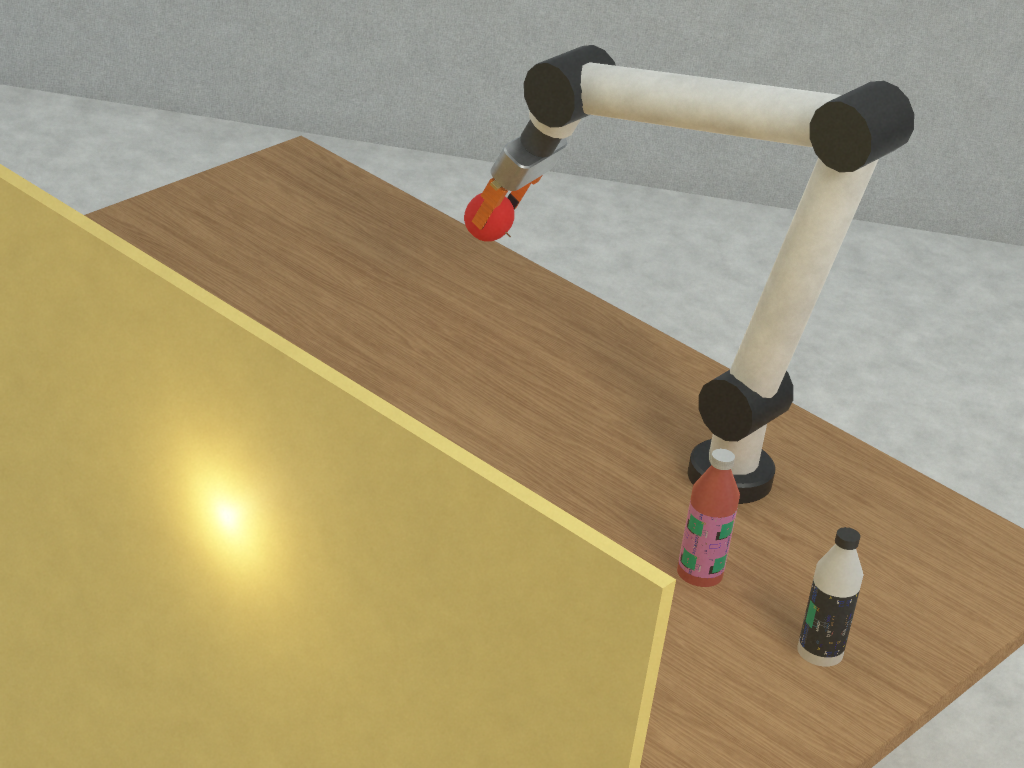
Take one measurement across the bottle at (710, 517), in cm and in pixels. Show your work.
Physical size ≈ 6.0 cm
Edge pixels: (688, 513), (733, 522)
Size in the image = √((733 - 688)² + (522 - 513)²) = 46 px
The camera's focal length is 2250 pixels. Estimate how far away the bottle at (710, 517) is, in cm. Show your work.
Depth = focal length · physical size / size in the image = 2250 · 6.0 / 46 = 293.5 cm
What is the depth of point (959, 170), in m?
5.195
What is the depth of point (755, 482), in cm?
314.9
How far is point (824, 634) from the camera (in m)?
2.852
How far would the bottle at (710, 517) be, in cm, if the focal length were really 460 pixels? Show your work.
Depth = focal length · physical size / size in the image = 460 · 6.0 / 46 = 60.0 cm
